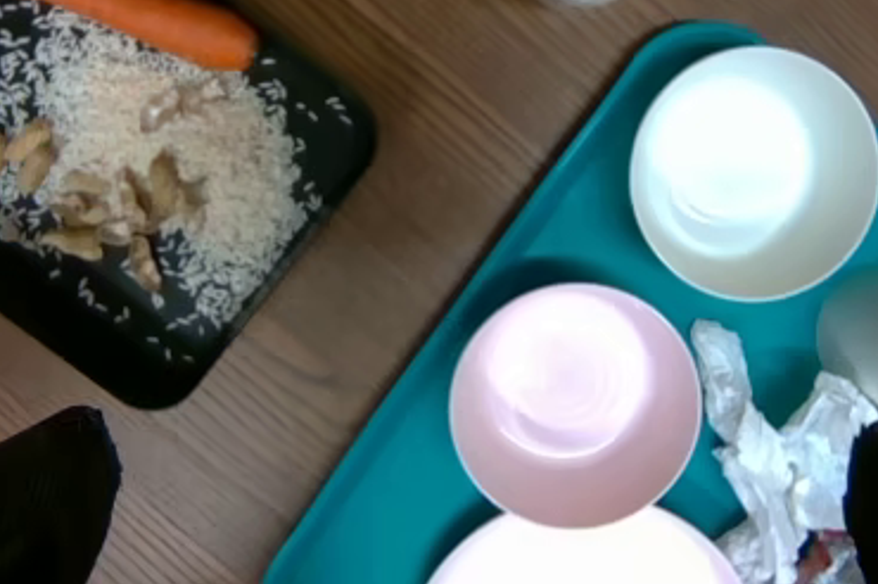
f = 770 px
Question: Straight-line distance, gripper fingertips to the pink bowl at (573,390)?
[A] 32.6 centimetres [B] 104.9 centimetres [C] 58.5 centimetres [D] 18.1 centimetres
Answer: A

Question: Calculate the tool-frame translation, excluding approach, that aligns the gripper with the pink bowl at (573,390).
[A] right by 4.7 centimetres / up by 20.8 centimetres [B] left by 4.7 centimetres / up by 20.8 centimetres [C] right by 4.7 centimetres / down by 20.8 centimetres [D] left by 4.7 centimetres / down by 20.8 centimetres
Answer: C

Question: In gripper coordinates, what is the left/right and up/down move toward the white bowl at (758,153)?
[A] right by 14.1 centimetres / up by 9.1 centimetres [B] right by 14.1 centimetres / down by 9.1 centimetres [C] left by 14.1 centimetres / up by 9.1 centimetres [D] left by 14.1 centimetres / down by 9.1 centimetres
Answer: B

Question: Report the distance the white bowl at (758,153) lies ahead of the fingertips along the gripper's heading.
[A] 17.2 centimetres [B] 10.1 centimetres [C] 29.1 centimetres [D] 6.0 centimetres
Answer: C

